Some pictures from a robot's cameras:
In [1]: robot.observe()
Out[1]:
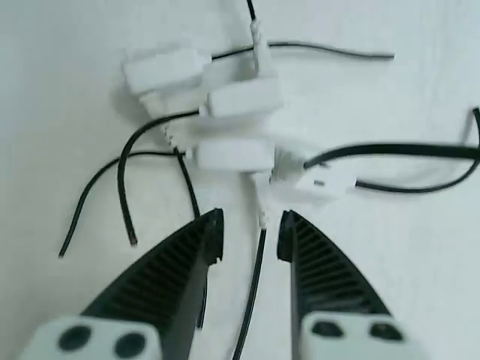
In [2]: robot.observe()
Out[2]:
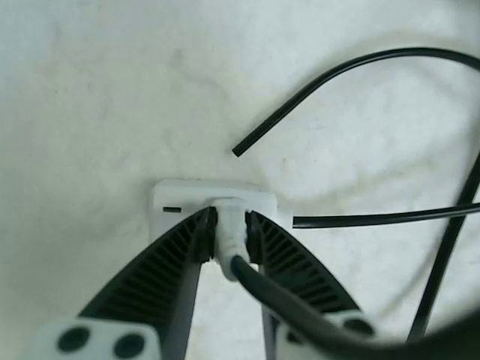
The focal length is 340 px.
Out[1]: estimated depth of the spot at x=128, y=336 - 0.07 m
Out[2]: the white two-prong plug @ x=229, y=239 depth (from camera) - 0.12 m
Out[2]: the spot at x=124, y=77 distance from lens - 0.14 m
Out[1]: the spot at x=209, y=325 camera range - 0.23 m
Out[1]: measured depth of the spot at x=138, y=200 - 0.23 m
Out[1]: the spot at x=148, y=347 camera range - 0.07 m
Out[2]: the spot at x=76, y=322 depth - 0.08 m
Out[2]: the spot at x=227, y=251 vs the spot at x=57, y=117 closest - the spot at x=227, y=251
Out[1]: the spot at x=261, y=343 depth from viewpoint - 0.23 m
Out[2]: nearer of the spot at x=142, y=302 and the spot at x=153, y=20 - the spot at x=142, y=302
